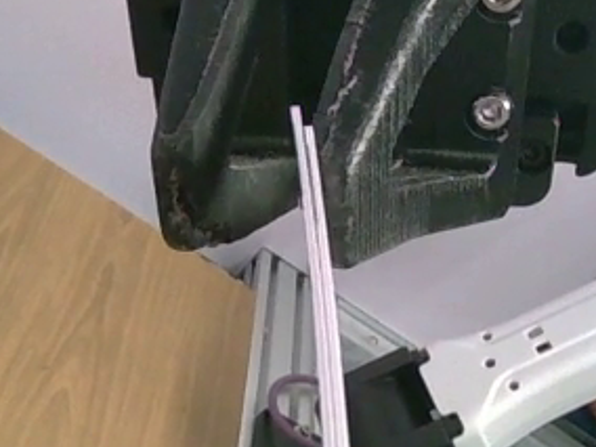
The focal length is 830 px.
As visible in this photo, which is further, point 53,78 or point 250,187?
point 53,78

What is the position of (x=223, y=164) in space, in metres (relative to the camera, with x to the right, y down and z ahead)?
(-0.010, -0.008, 0.119)

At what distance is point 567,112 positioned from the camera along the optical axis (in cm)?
17.3

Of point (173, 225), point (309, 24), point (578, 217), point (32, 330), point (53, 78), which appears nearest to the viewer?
point (173, 225)

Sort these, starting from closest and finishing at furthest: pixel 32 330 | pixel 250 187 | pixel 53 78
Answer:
pixel 250 187, pixel 32 330, pixel 53 78

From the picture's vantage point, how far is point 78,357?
523 mm

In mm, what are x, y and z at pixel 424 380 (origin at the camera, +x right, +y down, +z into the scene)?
(71, 88, 449)

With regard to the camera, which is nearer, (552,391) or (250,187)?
(250,187)

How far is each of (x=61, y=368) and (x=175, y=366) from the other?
0.302 ft

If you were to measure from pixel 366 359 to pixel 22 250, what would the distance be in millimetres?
326

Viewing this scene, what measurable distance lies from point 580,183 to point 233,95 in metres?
0.651

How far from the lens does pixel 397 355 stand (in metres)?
0.467

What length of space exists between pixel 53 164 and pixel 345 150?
596 mm

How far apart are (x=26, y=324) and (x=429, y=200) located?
434 mm

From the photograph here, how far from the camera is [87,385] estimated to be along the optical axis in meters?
0.511

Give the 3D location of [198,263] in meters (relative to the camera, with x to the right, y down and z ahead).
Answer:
(-0.082, 0.034, 0.693)

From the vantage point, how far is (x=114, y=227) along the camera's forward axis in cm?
65.1

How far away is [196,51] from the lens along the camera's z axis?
0.113 m

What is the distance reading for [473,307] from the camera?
30.91 inches

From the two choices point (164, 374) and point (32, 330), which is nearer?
point (32, 330)

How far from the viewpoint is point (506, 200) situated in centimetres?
15.2

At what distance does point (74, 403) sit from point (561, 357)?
284 millimetres

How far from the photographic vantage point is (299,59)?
16.2 centimetres
